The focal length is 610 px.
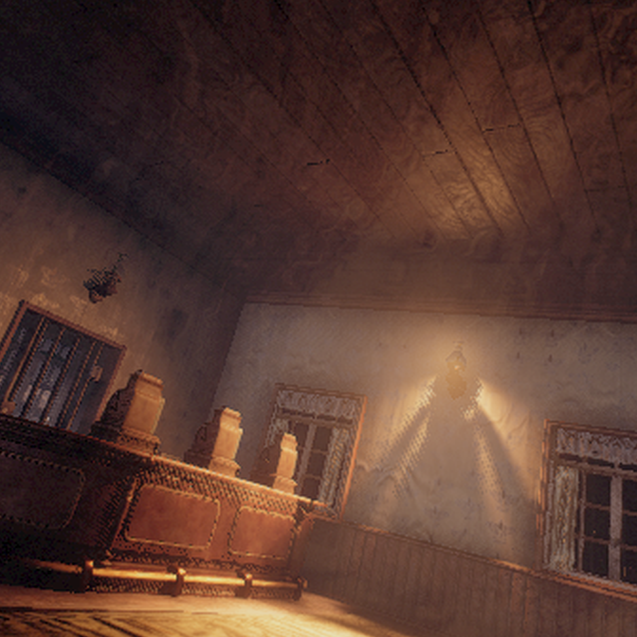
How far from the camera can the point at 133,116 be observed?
5.95 metres

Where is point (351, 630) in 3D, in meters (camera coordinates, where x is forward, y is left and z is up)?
(5.96, -0.31, -2.72)

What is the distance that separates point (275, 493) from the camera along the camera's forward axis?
22.6ft

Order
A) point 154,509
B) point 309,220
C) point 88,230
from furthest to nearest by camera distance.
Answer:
point 88,230 → point 309,220 → point 154,509

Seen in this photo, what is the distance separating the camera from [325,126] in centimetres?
529

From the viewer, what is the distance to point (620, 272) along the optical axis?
6591mm

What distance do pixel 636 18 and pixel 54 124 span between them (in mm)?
5789

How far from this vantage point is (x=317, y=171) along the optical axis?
6.11m

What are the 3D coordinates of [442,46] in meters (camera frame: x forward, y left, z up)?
(3.99, -0.88, 1.92)

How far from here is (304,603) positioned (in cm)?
706

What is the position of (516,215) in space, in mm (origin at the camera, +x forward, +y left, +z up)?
(5969, -2006, 1053)

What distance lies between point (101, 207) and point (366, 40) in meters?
5.07

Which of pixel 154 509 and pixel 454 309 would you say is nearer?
pixel 154 509

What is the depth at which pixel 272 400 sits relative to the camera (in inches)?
375

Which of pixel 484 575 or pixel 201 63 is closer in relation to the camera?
pixel 201 63

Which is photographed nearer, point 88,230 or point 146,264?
point 88,230

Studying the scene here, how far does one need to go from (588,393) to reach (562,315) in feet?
3.27

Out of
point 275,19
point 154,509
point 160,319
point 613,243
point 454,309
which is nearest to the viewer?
point 275,19

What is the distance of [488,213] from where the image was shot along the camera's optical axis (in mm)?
6071

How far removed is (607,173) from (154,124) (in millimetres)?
4330

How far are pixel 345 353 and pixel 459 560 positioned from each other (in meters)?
3.10

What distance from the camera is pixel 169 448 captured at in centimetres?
948

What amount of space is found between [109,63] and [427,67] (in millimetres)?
2871
